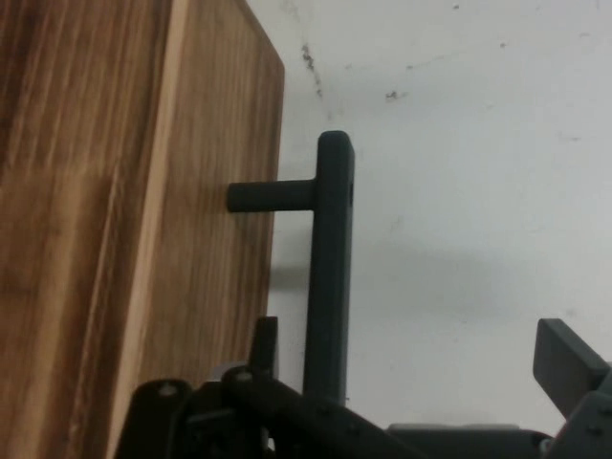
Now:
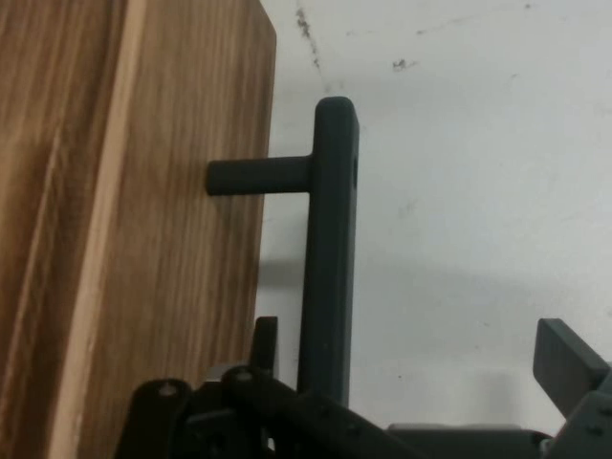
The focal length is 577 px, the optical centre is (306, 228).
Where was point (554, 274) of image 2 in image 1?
[523, 278]
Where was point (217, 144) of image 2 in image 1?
[236, 169]
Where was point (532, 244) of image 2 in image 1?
[505, 252]
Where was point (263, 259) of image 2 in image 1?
[274, 265]
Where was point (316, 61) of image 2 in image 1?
[318, 91]
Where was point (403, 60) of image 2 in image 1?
[394, 92]
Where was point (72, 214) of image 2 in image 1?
[127, 232]
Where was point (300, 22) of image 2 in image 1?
[305, 56]
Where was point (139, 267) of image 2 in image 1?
[176, 272]
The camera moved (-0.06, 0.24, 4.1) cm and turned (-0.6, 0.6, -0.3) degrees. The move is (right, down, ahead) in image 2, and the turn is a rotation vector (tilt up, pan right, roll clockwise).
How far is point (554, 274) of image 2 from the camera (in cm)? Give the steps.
Match in image 1: (523, 278)
Lens distortion: small
Corrected for the turn = (523, 278) rotated by (0.6, -0.6, 0.3) degrees = (516, 273)
Parallax in x = 516 − 554 = -38 px
Pixels from centre = 516 − 306 = 210 px
Depth = (focal length × move right − pixels from centre × move ahead) ÷ parallax = (577 × (-0.06) − 210 × 4.1) ÷ (-38) = (-34.62 − 861) ÷ (-38) = -895.62 ÷ (-38) = 23.6 cm
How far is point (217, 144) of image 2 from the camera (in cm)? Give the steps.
Match in image 1: (236, 169)
Lens distortion: small
Corrected for the turn = (236, 169) rotated by (0.6, -0.6, 0.3) degrees = (230, 162)
Parallax in y = 162 − 144 = 18 px
Pixels from centre = 162 − 228 = -66 px
Depth = (focal length × move down − pixels from centre × move ahead) ÷ parallax = (577 × 0.24 − (-66) × 4.1) ÷ 18 = (138.48 − (-270.6)) ÷ 18 = 409.08 ÷ 18 = 22.7 cm
